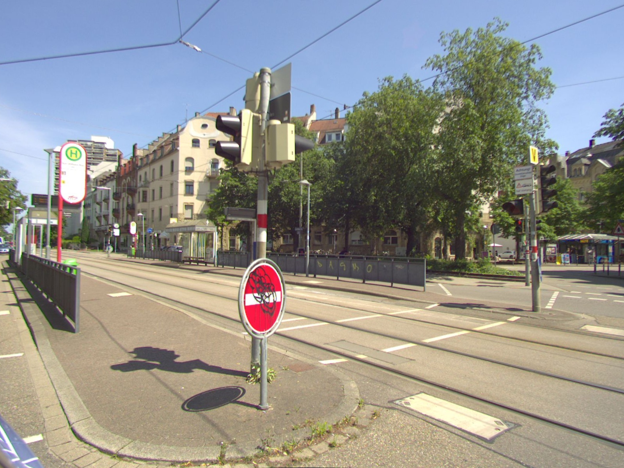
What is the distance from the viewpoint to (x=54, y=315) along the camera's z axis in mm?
8195

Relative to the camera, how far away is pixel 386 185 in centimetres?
2313

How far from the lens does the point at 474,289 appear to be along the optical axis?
58.8 feet

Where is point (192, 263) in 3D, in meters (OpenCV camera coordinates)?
(-8.26, 1.98, 26.79)

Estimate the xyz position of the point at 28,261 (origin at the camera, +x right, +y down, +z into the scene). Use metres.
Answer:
(-10.55, 1.00, 14.35)

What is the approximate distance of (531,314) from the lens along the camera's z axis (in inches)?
378

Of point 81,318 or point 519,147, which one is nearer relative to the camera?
point 81,318

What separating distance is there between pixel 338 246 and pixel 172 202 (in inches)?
1027

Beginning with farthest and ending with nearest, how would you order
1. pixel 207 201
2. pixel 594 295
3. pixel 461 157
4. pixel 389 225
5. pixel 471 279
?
pixel 207 201 → pixel 389 225 → pixel 471 279 → pixel 461 157 → pixel 594 295

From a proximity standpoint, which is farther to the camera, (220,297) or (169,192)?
(169,192)

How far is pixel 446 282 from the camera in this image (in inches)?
810

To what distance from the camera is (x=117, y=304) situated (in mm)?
9918

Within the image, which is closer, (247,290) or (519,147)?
(247,290)

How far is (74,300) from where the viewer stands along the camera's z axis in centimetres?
621

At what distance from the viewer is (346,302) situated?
1195cm

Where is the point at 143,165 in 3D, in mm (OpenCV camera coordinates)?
(-31214, -12294, 71733)

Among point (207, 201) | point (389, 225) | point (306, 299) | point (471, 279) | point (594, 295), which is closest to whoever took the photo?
point (306, 299)

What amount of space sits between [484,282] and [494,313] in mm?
10454

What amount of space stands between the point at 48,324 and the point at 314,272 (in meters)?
10.6

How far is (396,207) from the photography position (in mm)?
25636

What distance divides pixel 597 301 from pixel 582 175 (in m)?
59.5

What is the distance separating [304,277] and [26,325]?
11.0 metres

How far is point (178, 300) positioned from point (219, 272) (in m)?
11.5
